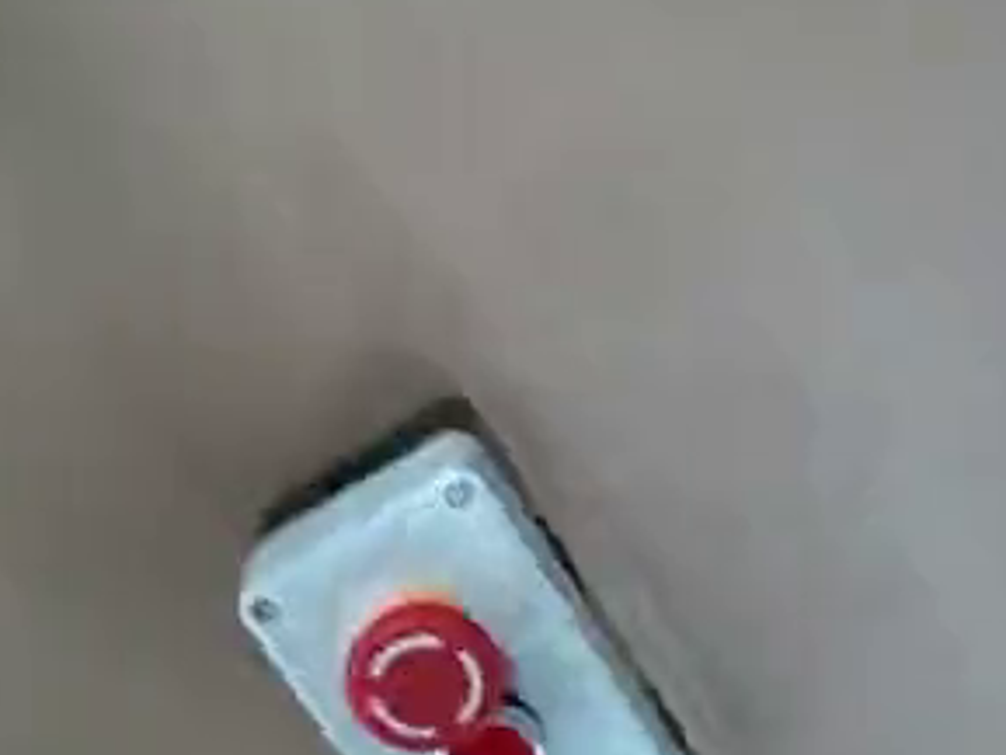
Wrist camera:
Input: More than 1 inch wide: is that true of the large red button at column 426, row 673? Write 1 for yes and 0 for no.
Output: 1
